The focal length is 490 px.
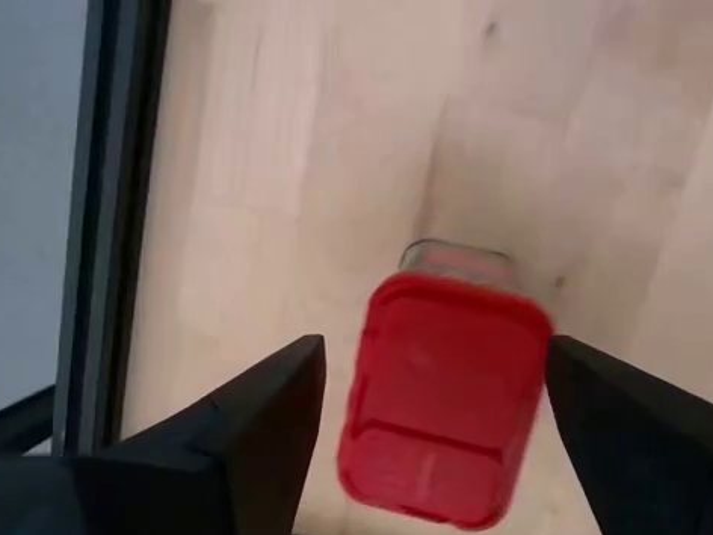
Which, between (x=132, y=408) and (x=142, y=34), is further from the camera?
(x=132, y=408)

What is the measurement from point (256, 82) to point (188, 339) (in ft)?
0.373

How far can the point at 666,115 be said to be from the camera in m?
0.164

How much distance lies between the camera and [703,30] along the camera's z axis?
0.515 feet

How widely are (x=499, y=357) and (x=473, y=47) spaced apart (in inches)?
4.67

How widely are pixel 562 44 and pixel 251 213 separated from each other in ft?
0.440

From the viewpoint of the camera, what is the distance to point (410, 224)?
0.630 feet

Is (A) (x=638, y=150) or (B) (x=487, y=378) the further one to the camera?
(A) (x=638, y=150)

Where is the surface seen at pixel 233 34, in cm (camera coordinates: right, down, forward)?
(-4.7, -9.0, 19.3)

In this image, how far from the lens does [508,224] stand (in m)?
0.184

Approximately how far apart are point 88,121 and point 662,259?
22.0 centimetres

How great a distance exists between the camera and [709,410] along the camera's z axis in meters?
0.064

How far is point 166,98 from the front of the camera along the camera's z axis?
204mm

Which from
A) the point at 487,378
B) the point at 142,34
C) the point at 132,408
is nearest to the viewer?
the point at 487,378

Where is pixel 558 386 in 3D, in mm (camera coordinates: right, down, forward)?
(41, 24, 96)

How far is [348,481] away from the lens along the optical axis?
12.7 cm

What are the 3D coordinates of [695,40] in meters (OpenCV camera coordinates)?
(0.116, -0.078, 0.158)

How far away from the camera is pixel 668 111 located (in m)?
0.164

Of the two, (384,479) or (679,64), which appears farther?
(679,64)

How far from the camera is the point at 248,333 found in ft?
0.711

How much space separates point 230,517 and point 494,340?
0.239ft

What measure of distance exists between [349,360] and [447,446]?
93 mm

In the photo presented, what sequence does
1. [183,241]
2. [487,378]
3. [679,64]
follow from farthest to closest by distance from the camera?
[183,241]
[679,64]
[487,378]
